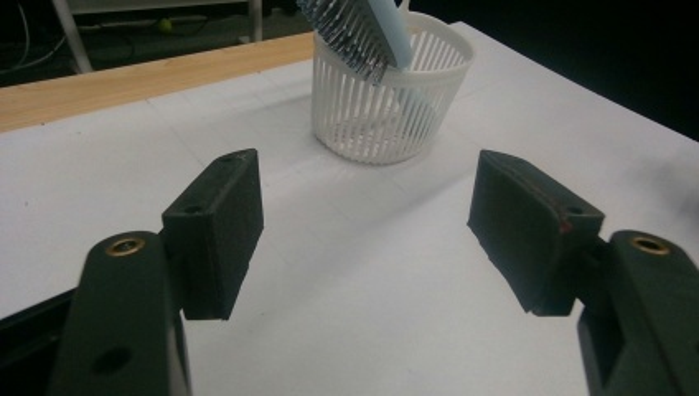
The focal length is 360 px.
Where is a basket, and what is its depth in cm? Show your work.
Position in the image: (376, 121)
Edges: (312, 88), (457, 88)
Size in the image = 457 − 312 = 145 px
Actual size ≈ 11.8 cm
Distance = focal length × actual size ÷ size in the image = 360 × 11.8 ÷ 145 = 29.3 cm
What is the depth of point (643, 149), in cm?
42.0
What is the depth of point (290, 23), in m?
2.157
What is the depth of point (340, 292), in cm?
22.7
